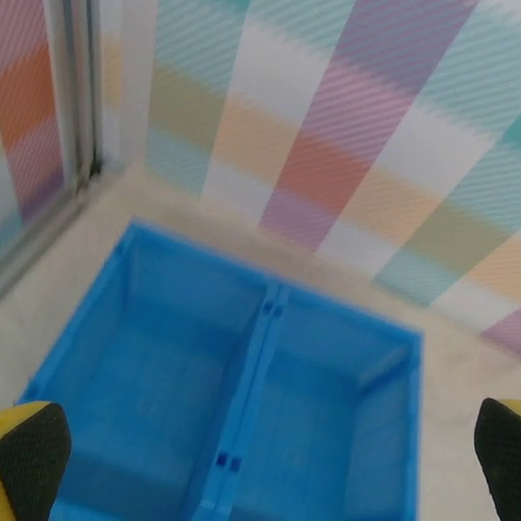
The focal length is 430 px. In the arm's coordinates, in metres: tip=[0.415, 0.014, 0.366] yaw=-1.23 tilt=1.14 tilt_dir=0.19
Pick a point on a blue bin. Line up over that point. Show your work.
Blue bin: at (253, 402)
Where the gripper would land: below the picture
Error right in the picture ≈ 0.063 m
Error up in the picture ≈ 0.088 m
Picture right, in the arm's axes = (cos(yaw), sin(yaw)) = (cos(-1.23), sin(-1.23)) = (0.334, -0.942)
Picture up, in the arm's axes = (-sin(yaw), cos(yaw)) = (0.942, 0.334)
Move = error right · picture right + error up · picture up = 0.063 · (0.334, -0.942) + 0.088 · (0.942, 0.334) = (0.104, -0.030) m
New position = tip + move = (0.415, 0.014) + (0.104, -0.030) = (0.519, -0.016) m
Distance to move = √(0.104² + (-0.030)²) = 0.108 m
Lined up to begin with (within 0.02 m)? 0.108 ≥ 0.02, so no
